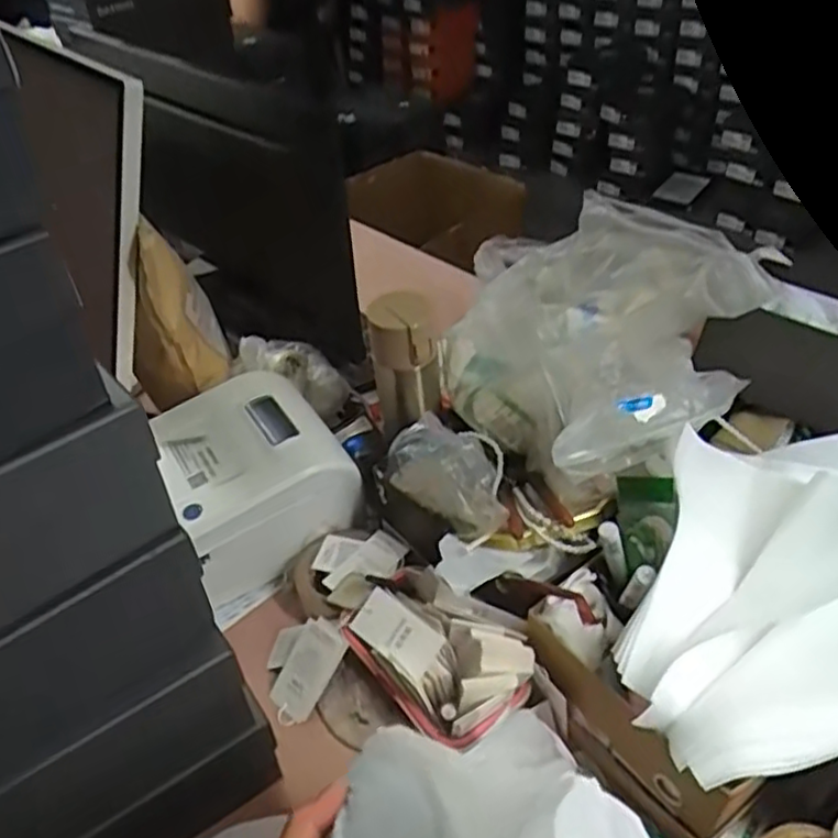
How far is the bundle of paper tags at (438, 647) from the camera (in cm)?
61.2
